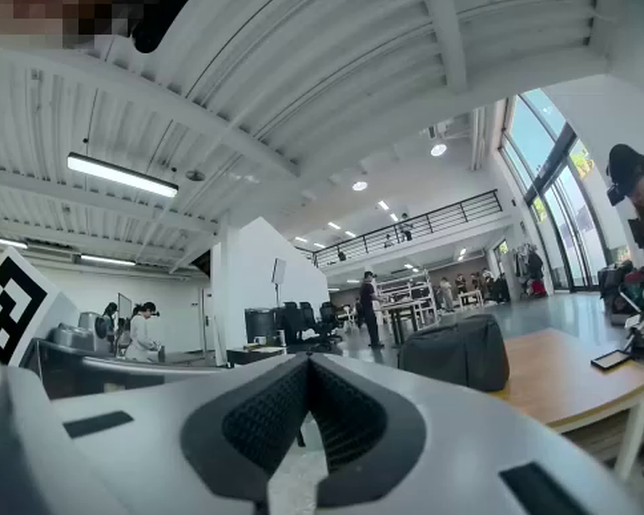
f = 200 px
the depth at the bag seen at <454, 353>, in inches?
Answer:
27.3 inches.
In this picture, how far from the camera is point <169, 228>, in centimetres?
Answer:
330.2 centimetres.
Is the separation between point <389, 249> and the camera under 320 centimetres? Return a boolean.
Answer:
False
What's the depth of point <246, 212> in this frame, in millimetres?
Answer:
2939 millimetres.
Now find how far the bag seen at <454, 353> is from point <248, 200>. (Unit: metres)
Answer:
3.035 metres.
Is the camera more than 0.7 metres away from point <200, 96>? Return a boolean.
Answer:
True
